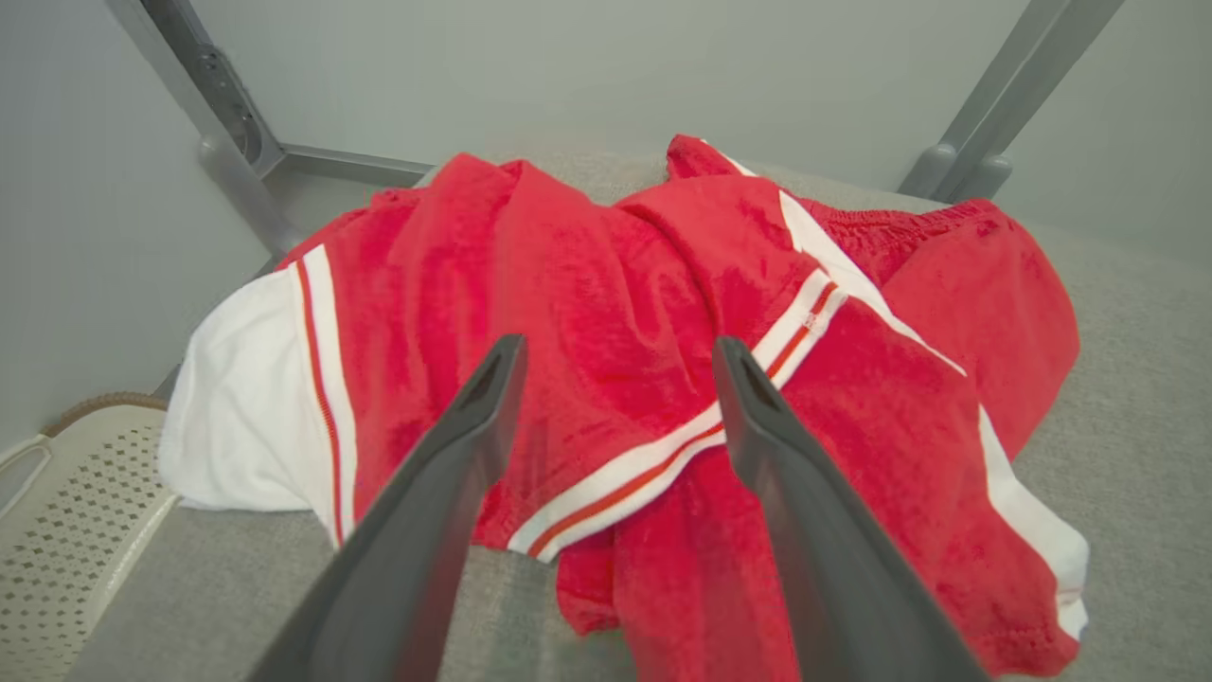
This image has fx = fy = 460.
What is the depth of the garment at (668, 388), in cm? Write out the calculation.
True size ≈ 18.4 cm
Opposite edges: (589, 627), (740, 175)
Apparent size = sqrt((740 - 589)^2 + (627 - 175)^2) = 477 px
Distance from the camera = focal length * true size / apparent size = 460 * 18.4 / 477 = 17.7 cm
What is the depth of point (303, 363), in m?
0.17
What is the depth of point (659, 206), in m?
0.19
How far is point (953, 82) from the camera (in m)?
0.47
